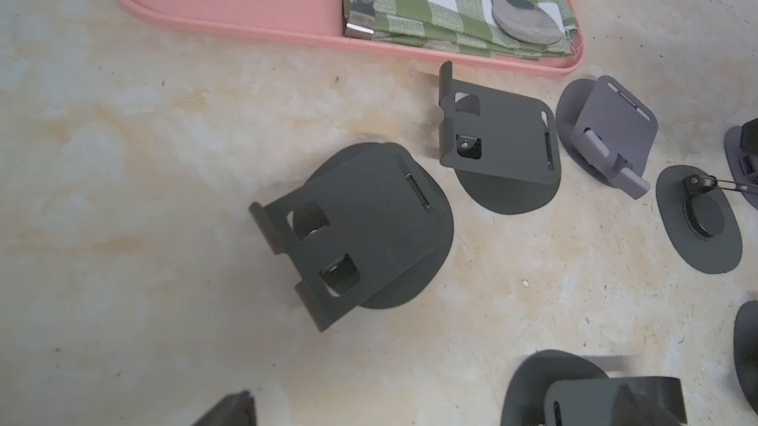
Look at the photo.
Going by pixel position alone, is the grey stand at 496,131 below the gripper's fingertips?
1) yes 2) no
2
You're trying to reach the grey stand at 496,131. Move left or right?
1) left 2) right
2
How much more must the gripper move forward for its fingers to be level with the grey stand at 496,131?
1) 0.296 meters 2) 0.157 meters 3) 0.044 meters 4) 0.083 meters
2
